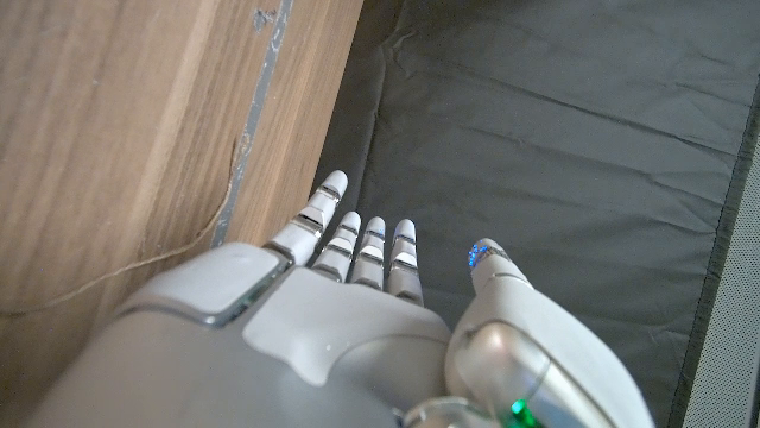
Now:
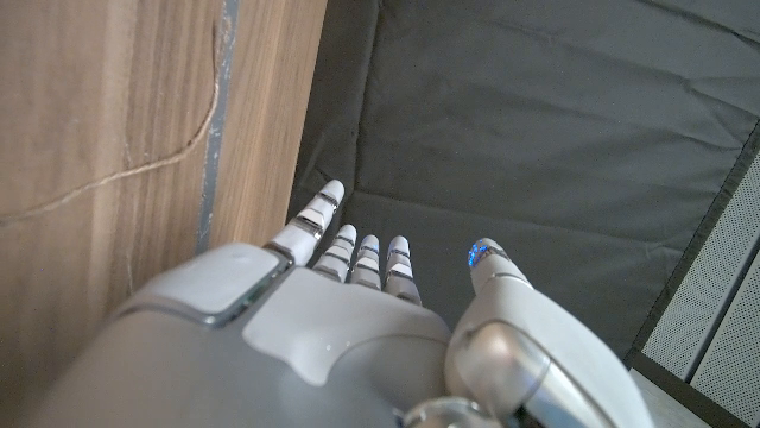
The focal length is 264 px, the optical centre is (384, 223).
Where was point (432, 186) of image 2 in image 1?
[426, 267]
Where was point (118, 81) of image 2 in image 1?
[149, 189]
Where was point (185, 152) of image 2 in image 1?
[193, 242]
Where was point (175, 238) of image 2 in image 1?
hidden
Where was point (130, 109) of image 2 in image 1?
[154, 210]
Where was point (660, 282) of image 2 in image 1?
[675, 371]
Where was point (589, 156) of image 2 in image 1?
[574, 239]
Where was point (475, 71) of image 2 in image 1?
[460, 166]
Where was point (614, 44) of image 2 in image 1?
[578, 145]
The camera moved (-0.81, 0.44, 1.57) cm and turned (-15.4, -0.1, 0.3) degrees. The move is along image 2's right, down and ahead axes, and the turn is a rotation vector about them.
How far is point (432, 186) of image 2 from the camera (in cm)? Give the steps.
Match in image 1: (426, 267)
Lens distortion: small
With the camera's turn undone = (426, 267) rotated by (15.4, 0.1, -0.3) degrees = (426, 195)
Disparity in y = 195 - 186 = 9 px, too small to triangulate
Depth by eye ≈ 49.2 cm
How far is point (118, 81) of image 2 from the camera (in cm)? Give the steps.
Match in image 1: (149, 189)
Lens distortion: small, but non-square pixels can throw off triangulation
Depth by eye ≈ 11.4 cm
